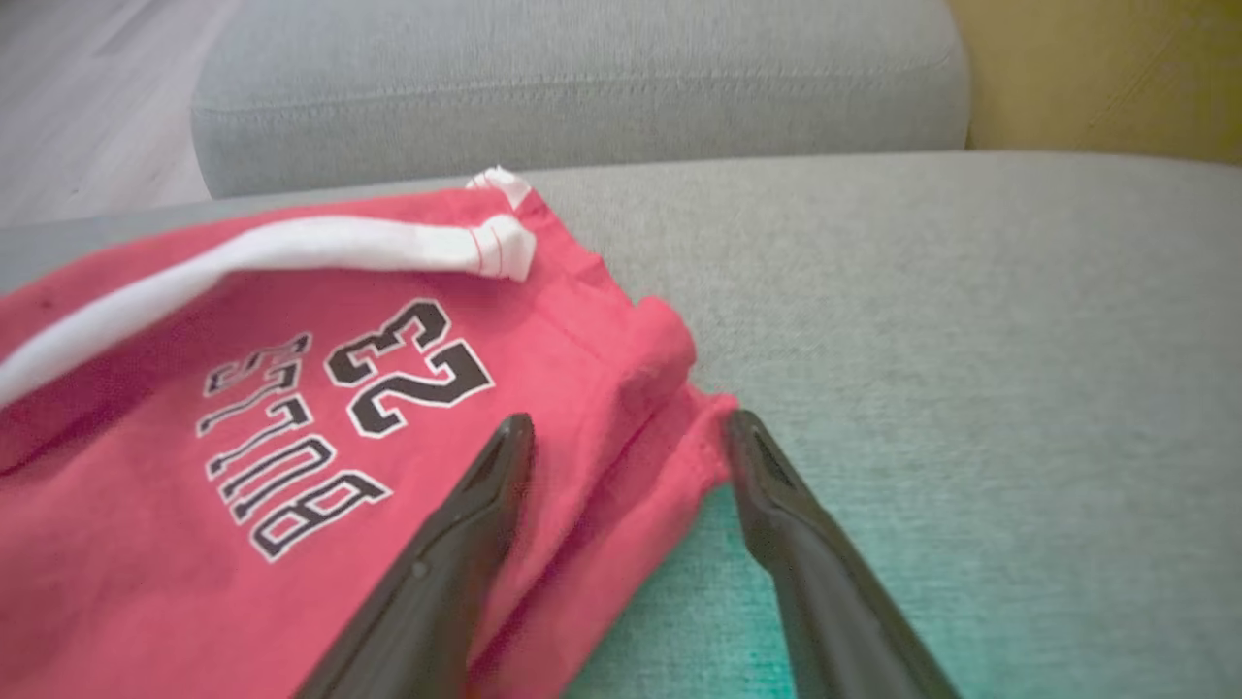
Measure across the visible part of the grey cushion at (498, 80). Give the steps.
Physical size ~ 50.3 cm
Edges: (194, 101), (961, 50)
Size in the image = sqrt((961 - 194)**2 + (101 - 50)**2) = 769 px
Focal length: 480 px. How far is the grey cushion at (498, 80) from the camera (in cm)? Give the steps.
Depth = focal length * physical size / size in the image = 480 * 50.3 / 769 = 31.4 cm
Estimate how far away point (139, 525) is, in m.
0.10
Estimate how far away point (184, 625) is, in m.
0.09
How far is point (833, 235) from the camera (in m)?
0.15
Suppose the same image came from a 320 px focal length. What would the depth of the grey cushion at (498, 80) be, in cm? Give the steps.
Depth = focal length * physical size / size in the image = 320 * 50.3 / 769 = 20.9 cm
